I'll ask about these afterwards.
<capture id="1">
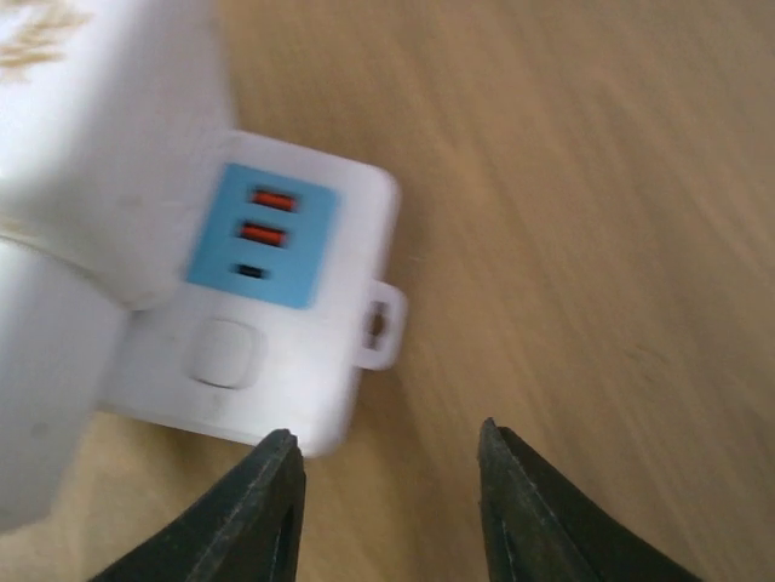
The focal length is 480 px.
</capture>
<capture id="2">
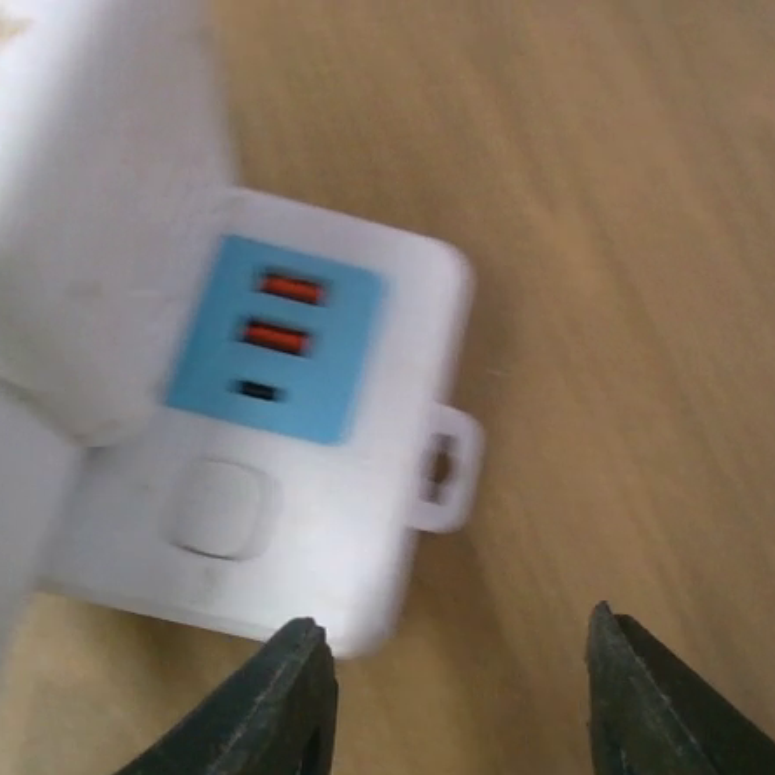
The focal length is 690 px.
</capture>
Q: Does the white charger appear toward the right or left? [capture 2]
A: left
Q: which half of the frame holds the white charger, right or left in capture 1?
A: left
